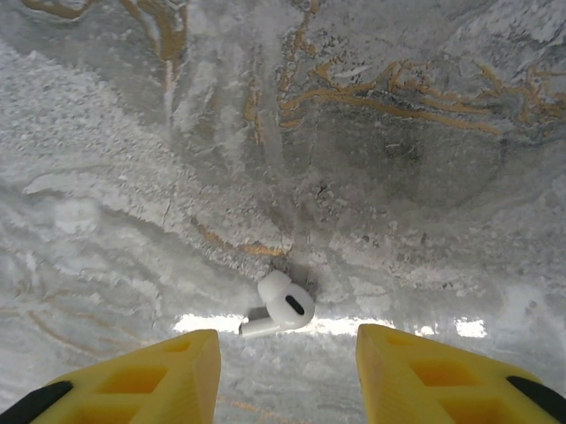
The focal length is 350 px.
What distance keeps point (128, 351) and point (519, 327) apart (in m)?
0.155

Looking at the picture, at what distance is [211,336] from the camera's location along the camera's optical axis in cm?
8.6

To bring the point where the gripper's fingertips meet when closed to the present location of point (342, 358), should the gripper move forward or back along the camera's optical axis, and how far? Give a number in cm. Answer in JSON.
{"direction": "forward", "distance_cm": 3.6}

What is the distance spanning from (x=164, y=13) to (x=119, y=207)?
0.240ft

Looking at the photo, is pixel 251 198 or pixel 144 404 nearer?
pixel 144 404

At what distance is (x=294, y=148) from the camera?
0.379 ft

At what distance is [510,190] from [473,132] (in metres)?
0.021

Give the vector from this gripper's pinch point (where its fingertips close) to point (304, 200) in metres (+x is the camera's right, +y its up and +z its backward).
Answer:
(0.006, 0.039, -0.025)

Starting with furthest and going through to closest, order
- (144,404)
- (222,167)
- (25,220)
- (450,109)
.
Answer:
(25,220), (222,167), (450,109), (144,404)

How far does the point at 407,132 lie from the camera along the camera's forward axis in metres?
0.106

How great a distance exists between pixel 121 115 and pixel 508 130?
0.129m

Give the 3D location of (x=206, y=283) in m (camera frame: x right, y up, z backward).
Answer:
(-0.031, -0.029, -0.136)

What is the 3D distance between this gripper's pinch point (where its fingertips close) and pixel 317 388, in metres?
0.055

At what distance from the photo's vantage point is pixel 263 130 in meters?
0.116

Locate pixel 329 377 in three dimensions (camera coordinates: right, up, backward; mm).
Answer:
(17, -64, -133)

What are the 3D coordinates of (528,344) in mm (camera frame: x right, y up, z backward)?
(80, -44, -112)

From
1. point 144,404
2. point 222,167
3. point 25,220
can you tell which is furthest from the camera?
point 25,220

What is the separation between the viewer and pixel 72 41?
0.126 m

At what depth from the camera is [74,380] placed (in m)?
0.065

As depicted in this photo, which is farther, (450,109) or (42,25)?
(42,25)

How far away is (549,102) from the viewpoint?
0.095 metres

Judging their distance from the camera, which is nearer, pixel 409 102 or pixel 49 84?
pixel 409 102

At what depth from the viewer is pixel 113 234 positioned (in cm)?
14.2

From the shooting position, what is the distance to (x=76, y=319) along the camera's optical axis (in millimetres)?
158

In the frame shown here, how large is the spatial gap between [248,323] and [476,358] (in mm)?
82

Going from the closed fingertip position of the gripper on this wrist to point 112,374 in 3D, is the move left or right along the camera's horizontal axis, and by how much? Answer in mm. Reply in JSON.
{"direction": "left", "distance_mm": 35}

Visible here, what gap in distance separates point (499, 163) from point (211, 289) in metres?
0.108
